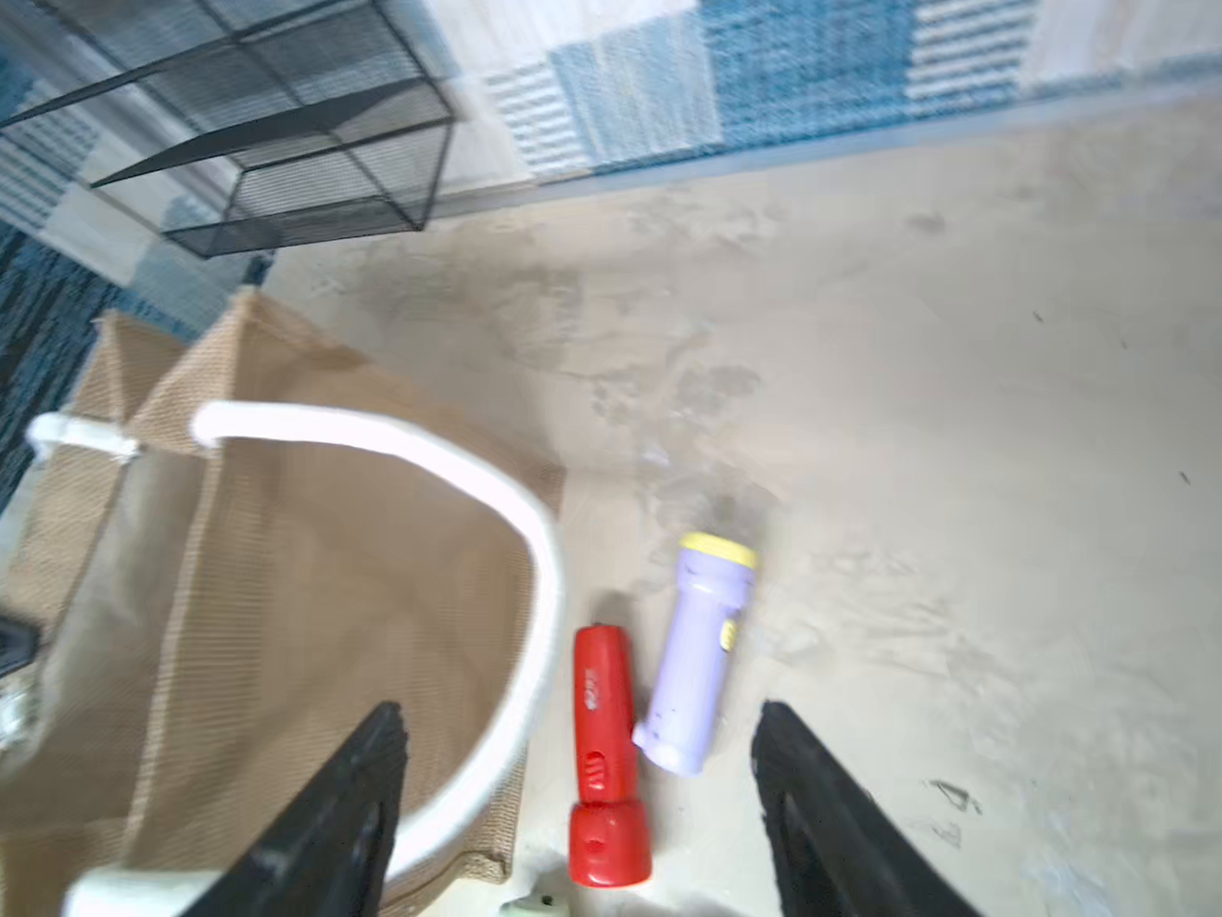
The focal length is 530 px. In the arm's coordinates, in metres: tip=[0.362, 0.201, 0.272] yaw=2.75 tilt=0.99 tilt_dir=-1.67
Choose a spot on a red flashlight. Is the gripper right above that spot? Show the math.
Red flashlight: pixel (608, 823)
Where the gripper would land: (759, 733)
Offset right in the image ≈ -0.077 m
Offset up in the image ≈ -0.041 m
Image right, in the arm's axes = (cos(yaw), sin(yaw)) = (cos(2.75), sin(2.75)) = (-0.924, 0.382)
Image up, in the arm's axes = (-sin(yaw), cos(yaw)) = (-0.382, -0.924)
Move = offset right × image right + offset up × image up = -0.077 × (-0.924, 0.382) + (-0.041) × (-0.382, -0.924) = (0.087, 0.008) m
Target = tip + move = (0.362, 0.201) + (0.087, 0.008) = (0.449, 0.209) m
Length of the move = √(0.087² + 0.008²) = 0.087 m
Lined up (within 0.02 m)? 0.087 ≥ 0.02, so no
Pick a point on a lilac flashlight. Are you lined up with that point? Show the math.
Lilac flashlight: pixel (671, 737)
Where the gripper would land: (759, 733)
Offset right in the image ≈ -0.042 m
Offset up in the image ≈ -0.002 m
Image right, in the arm's axes = (cos(yaw), sin(yaw)) = (cos(2.75), sin(2.75)) = (-0.924, 0.382)
Image up, in the arm's axes = (-sin(yaw), cos(yaw)) = (-0.382, -0.924)
Move = offset right × image right + offset up × image up = -0.042 × (-0.924, 0.382) + (-0.002) × (-0.382, -0.924) = (0.040, -0.014) m
Target = tip + move = (0.362, 0.201) + (0.040, -0.014) = (0.402, 0.187) m
Length of the move = √(0.040² + (-0.014)²) = 0.042 m
Lined up (within 0.02 m)? 0.042 ≥ 0.02, so no
